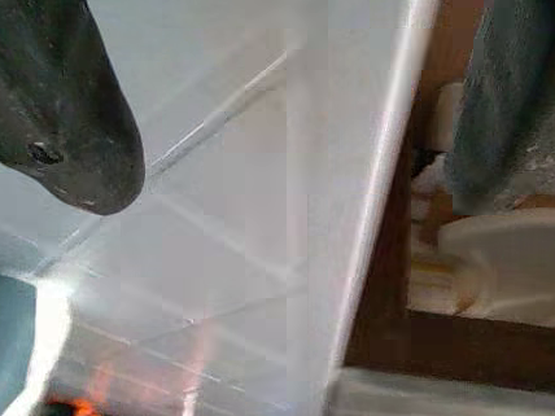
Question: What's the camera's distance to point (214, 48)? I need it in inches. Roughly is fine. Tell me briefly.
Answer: 6 inches, roughly.

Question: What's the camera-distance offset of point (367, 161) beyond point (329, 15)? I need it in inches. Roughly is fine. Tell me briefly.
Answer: Close to 2 inches.

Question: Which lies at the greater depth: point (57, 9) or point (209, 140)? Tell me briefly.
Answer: Point (209, 140), it's more distant.

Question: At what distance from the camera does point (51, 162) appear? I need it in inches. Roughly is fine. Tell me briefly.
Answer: Looks like 3 inches.

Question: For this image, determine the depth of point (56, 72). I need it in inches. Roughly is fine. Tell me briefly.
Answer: 3 inches, roughly.

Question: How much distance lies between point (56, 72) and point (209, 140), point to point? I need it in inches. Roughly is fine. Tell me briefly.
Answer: Just about 5 inches.

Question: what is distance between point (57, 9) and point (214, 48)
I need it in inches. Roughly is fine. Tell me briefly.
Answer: My estimate is 3 inches.

